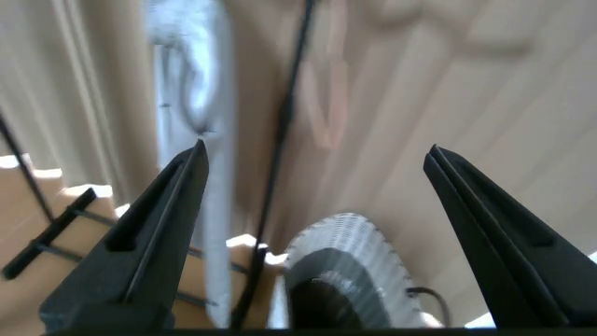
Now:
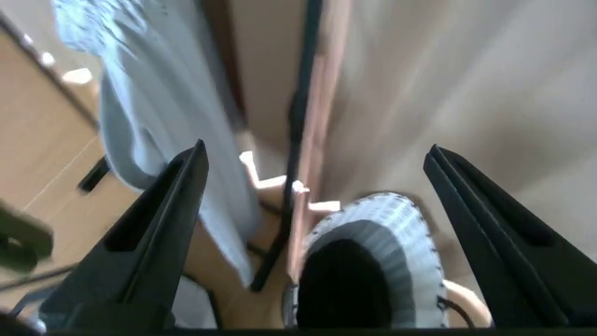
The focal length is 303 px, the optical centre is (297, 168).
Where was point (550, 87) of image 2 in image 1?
[437, 87]
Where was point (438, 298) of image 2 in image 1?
[408, 289]
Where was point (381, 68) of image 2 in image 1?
[331, 94]
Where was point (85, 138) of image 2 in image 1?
[15, 220]
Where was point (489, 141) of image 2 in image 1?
[411, 137]
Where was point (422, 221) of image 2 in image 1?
[378, 232]
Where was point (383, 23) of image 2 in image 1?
[331, 59]
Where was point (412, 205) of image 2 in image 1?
[367, 221]
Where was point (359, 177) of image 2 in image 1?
[318, 207]
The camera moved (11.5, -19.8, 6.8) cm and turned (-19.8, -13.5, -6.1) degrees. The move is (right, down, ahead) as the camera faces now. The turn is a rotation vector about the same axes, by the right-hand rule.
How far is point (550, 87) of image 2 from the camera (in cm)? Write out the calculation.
Same point in image 1: (437, 87)
Lens distortion: small
Without the rotation = (437, 87) rotated by (19.8, 13.5, 6.1) degrees = (594, -44)
Shift in y = -44 - 87 = -131 px
Pixels from centre = -44 - 168 = -212 px
Depth = (focal length × move down - pixels from centre × move ahead) / shift = (303 × (-19.8) - (-212) × 6.8) / (-131) = (-5999.4 - (-1441.6)) / (-131) = -4557.8 / (-131) = 34.8 cm
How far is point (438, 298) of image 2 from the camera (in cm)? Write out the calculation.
Same point in image 1: (408, 289)
Lens distortion: small
Without the rotation = (408, 289) rotated by (19.8, 13.5, 6.1) degrees = (476, 200)
Shift in y = 200 - 298 = -98 px
Pixels from centre = 200 - 168 = 32 px
Depth = (focal length × move down - pixels from centre × move ahead) / shift = (303 × (-19.8) - 32 × 6.8) / (-98) = (-5999.4 - 217.6) / (-98) = -6217 / (-98) = 63.4 cm
